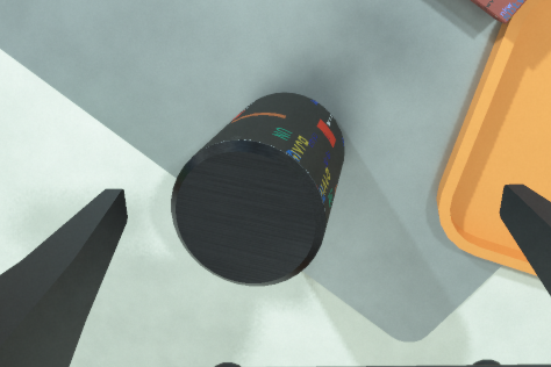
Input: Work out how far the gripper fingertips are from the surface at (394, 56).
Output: 18.5 cm
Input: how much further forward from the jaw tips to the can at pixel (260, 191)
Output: 7.5 cm
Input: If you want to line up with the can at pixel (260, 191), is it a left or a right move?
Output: Left
